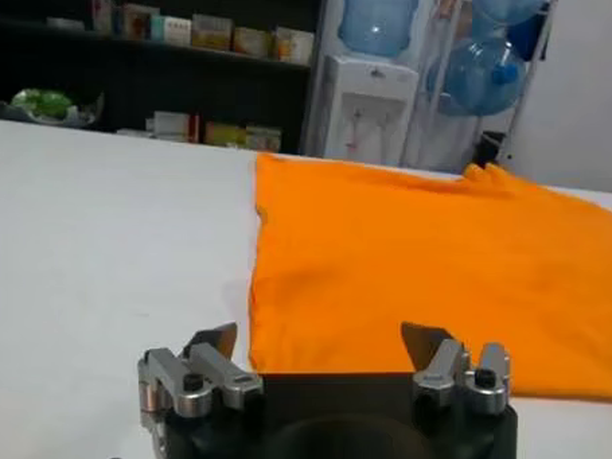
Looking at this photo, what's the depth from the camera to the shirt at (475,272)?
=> Judging by eye, the shirt at (475,272) is 41.0 cm from the camera.
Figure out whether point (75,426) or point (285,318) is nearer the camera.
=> In the comparison between point (285,318) and point (75,426), the closer to the camera is point (75,426).
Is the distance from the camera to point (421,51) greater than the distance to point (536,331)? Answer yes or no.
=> yes
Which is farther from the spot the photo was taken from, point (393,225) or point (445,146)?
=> Between point (445,146) and point (393,225), the one that lies farther from the camera is point (445,146).
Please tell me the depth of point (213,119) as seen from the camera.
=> The z-distance from the camera to point (213,119) is 188.8 cm.
